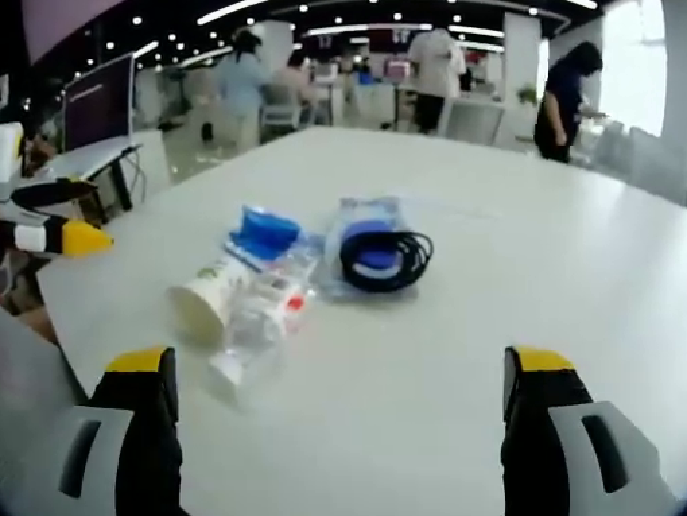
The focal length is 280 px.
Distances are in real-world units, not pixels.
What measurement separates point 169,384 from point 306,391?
0.166 meters

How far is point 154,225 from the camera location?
47.3 cm

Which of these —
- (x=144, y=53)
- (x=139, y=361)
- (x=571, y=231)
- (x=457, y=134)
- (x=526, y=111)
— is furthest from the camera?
(x=144, y=53)

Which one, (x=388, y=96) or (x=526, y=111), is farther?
(x=388, y=96)

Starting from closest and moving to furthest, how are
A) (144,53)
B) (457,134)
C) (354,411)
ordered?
(354,411), (457,134), (144,53)

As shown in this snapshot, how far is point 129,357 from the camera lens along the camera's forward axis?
82 mm

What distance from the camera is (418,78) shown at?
7.401 feet

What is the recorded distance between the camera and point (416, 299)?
32.0 cm

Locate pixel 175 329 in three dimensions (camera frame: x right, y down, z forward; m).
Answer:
(-0.189, 0.086, 0.278)

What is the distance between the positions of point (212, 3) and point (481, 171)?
17.232 feet

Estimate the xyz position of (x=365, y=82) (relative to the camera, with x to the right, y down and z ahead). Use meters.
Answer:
(0.329, -2.464, 3.490)

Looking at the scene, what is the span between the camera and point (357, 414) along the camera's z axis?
211 millimetres

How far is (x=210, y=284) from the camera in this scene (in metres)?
0.253

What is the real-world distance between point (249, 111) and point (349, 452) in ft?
10.227

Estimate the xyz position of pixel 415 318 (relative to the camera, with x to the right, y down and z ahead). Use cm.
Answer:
(7.7, 6.6, 29.6)

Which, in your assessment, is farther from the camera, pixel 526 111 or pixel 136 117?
pixel 136 117

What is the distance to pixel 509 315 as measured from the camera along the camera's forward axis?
0.286 m

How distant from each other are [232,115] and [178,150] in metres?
2.039

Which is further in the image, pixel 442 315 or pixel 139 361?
pixel 442 315

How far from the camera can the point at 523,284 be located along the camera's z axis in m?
0.323

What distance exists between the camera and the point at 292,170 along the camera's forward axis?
0.685m

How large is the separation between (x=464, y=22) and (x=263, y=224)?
6.057 metres

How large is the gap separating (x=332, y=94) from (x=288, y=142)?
2925 millimetres
